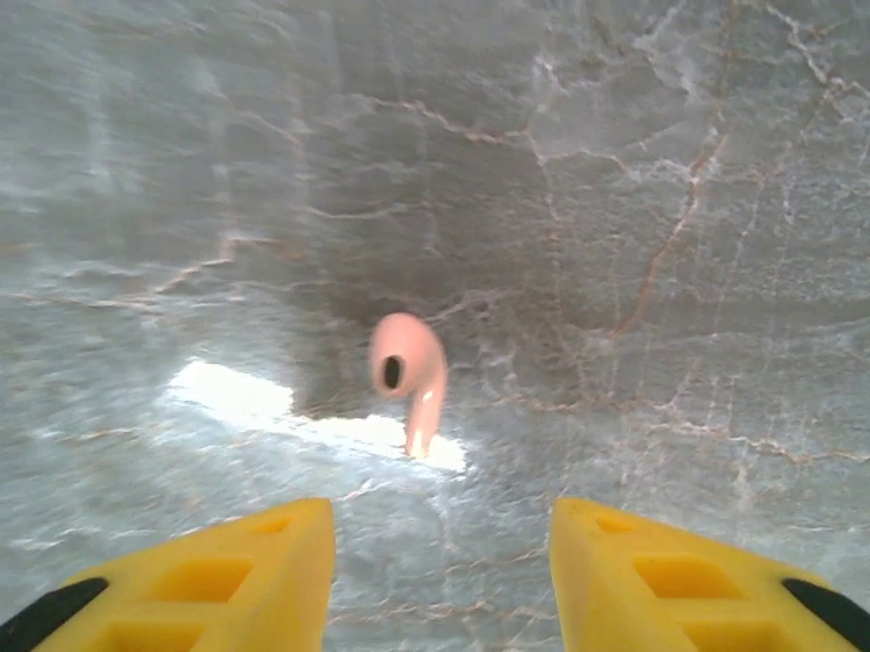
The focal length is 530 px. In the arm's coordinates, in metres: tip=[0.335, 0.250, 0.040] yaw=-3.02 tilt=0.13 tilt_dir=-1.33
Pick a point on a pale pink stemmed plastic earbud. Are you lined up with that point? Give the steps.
Pale pink stemmed plastic earbud: at (405, 352)
Going straight down, the gripper lands at: (443, 450)
Error right in the picture ≈ -0.007 m
Error up in the picture ≈ 0.026 m
Picture right, in the arm's axes = (cos(yaw), sin(yaw)) = (cos(-3.02), sin(-3.02)) = (-0.993, -0.121)
Picture up, in the arm's axes = (-sin(yaw), cos(yaw)) = (0.121, -0.993)
Move = error right × picture right + error up × picture up = -0.007 × (-0.993, -0.121) + 0.026 × (0.121, -0.993) = (0.010, -0.025) m
Goal = tip + move = (0.335, 0.250) + (0.010, -0.025) = (0.345, 0.225) m
Length of the move = √(0.010² + (-0.025)²) = 0.027 m
Lined up (within 0.02 m)? 0.027 ≥ 0.02, so no
